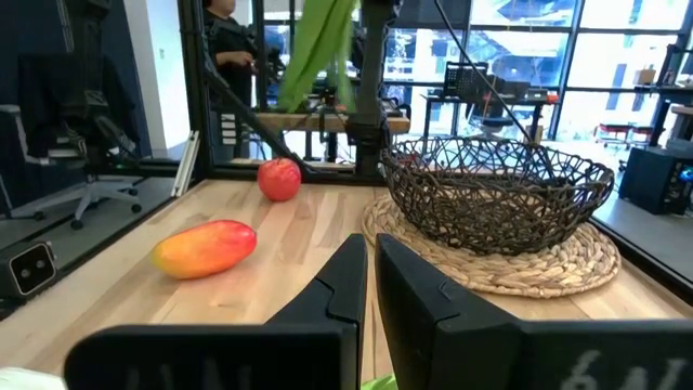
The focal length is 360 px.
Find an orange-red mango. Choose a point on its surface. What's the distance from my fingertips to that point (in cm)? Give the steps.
Where the fingertips would meet: pixel (381, 258), depth ≈ 10.9 cm
Orange-red mango: pixel (208, 248), depth ≈ 39.9 cm
Forward = object depth − fingertip depth = 39.9 − 10.9 = 29.0 cm
Right of the fingertips ≈ -16.6 cm
Down from the fingertips ≈ 3.8 cm
Distance = √(forward² + right² + down²) = √(29.0² + (-16.6)² + 3.8²) = 33.6 cm
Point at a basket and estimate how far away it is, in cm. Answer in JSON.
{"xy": [496, 195], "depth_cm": 41.6}
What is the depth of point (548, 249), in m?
0.473
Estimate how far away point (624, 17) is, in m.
3.682
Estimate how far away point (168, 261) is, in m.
0.378
